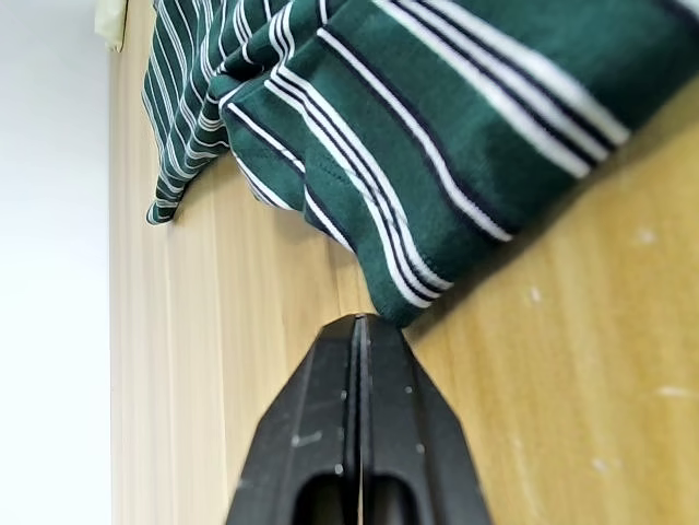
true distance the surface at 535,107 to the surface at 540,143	0.7 centimeters
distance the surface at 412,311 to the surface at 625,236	4.8 centimeters
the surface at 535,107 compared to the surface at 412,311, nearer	the surface at 535,107
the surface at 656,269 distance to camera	6.4 centimeters
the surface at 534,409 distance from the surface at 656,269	3.8 centimeters
